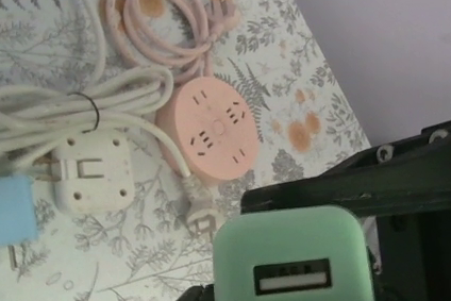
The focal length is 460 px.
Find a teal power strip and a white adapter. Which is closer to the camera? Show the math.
Teal power strip: pixel (295, 297), depth ≈ 7.4 cm
White adapter: pixel (90, 167), depth ≈ 34.0 cm
Compare the depths: 7.4 < 34.0
Closer: teal power strip
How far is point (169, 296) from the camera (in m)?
0.376
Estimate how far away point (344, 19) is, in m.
0.690
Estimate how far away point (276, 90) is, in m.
0.560
